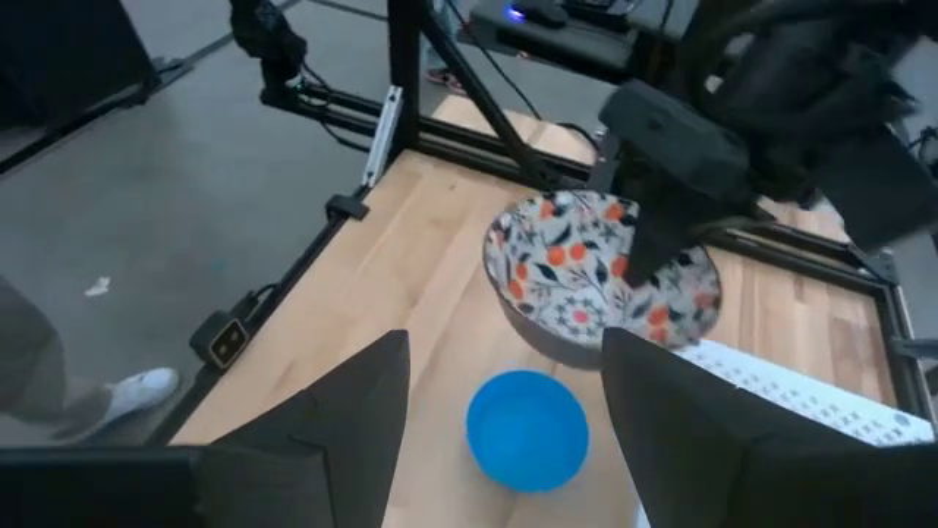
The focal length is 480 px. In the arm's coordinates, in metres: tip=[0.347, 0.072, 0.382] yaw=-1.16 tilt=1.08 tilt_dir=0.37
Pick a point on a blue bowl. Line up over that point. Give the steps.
Blue bowl: at (525, 418)
Going straight down, the gripper lands: below the image
Error right in the image ≈ 0.083 m
Error up in the image ≈ 0.155 m
Image right, in the arm's axes = (cos(yaw), sin(yaw)) = (cos(-1.16), sin(-1.16)) = (0.399, -0.917)
Image up, in the arm's axes = (-sin(yaw), cos(yaw)) = (0.917, 0.399)
Move = error right * image right + error up * image up = 0.083 * (0.399, -0.917) + 0.155 * (0.917, 0.399) = (0.175, -0.014) m
Target = tip + move = (0.347, 0.072) + (0.175, -0.014) = (0.522, 0.058) m
Length of the move = sqrt(0.175^2 + (-0.014)^2) = 0.176 m
Lined up before the move (within 0.02 m)? 0.176 >= 0.02, so no
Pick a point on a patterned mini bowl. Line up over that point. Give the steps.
Patterned mini bowl: at (559, 241)
Going straight down, the gripper lands: below the image
Error right in the image ≈ 0.055 m
Error up in the image ≈ 0.147 m
Image right, in the arm's axes = (cos(yaw), sin(yaw)) = (cos(-1.16), sin(-1.16)) = (0.399, -0.917)
Image up, in the arm's axes = (-sin(yaw), cos(yaw)) = (0.917, 0.399)
Move = error right * image right + error up * image up = 0.055 * (0.399, -0.917) + 0.147 * (0.917, 0.399) = (0.157, 0.008) m
Target = tip + move = (0.347, 0.072) + (0.157, 0.008) = (0.504, 0.080) m
Length of the move = sqrt(0.157^2 + 0.008^2) = 0.157 m
Lined up before the move (within 0.02 m)? 0.157 >= 0.02, so no
